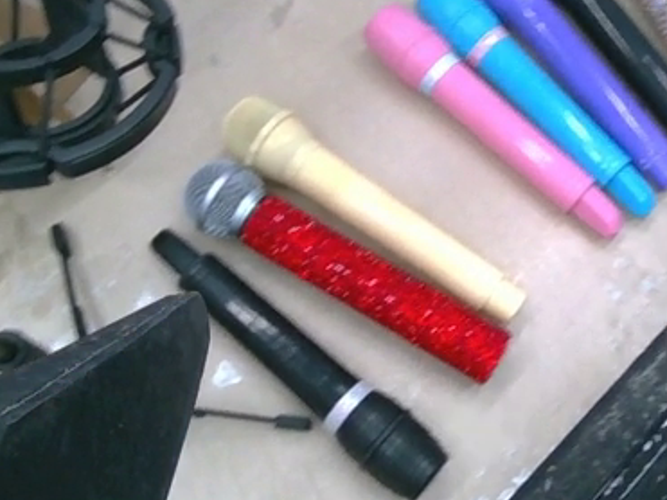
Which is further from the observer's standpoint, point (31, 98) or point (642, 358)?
point (642, 358)

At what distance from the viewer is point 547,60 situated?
1.845 feet

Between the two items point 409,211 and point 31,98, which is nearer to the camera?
point 31,98

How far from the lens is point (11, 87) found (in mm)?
246

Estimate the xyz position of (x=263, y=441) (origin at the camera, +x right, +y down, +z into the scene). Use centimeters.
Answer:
(-4.0, 11.7, 50.7)

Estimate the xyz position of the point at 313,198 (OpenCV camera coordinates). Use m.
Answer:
(-0.011, -0.035, 0.530)

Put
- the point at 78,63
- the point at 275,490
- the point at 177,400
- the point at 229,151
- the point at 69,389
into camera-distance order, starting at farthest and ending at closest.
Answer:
the point at 229,151, the point at 275,490, the point at 78,63, the point at 177,400, the point at 69,389

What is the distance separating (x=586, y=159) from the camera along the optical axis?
53.1 centimetres

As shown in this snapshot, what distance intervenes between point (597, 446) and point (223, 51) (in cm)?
39.1

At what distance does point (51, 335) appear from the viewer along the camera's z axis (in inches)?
21.00

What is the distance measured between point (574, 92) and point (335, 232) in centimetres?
21.0

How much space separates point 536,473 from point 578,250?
15.5 cm

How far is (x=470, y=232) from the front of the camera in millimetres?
545

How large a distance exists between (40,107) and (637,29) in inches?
17.77

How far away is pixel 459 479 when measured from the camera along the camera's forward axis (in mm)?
494

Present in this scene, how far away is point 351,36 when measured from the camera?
0.60 meters

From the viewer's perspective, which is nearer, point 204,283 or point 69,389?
point 69,389

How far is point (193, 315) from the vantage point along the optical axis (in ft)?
0.49

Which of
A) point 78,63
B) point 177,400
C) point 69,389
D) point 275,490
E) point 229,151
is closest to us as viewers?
point 69,389

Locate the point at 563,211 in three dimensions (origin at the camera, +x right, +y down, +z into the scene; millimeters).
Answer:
(167, -28, 547)

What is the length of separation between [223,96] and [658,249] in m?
0.34

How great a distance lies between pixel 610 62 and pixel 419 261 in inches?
8.78

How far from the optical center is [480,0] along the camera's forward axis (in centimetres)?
57.7
